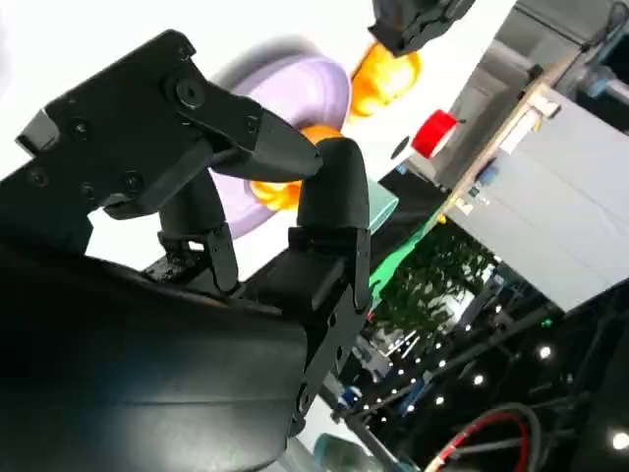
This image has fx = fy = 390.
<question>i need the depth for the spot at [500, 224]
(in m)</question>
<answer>About 2.461 m</answer>
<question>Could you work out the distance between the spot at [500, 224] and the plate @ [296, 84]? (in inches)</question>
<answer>About 96.6 in</answer>
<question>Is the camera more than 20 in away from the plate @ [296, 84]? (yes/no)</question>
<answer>No</answer>
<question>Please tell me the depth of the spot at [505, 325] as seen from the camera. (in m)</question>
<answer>About 4.663 m</answer>
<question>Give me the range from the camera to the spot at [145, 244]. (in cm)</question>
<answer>About 34.4 cm</answer>
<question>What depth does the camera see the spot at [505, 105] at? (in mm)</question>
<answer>About 1934 mm</answer>
